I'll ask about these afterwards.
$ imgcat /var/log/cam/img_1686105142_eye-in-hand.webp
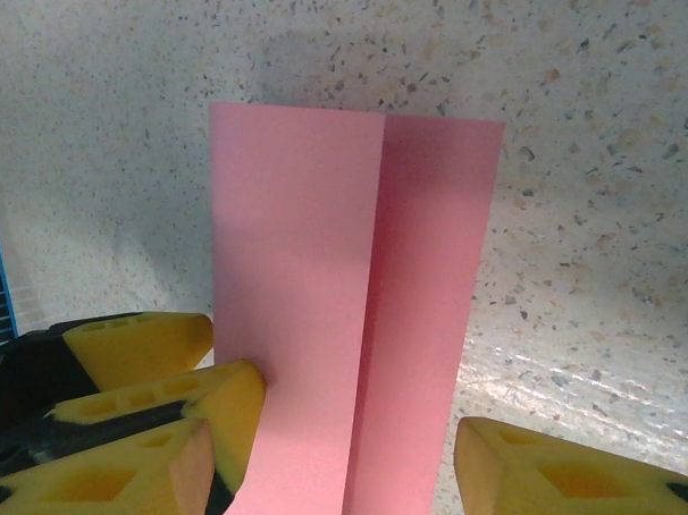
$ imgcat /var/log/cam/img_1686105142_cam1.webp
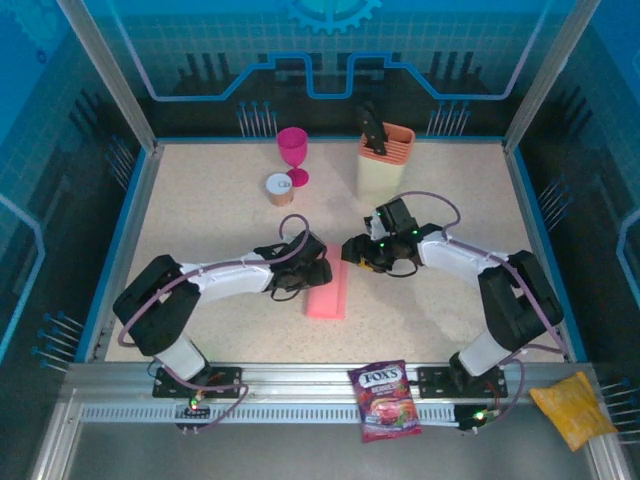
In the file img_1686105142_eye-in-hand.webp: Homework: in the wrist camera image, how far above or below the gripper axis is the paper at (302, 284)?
0.7 centimetres up

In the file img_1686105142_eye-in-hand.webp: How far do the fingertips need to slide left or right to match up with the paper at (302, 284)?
0.9 centimetres to the left

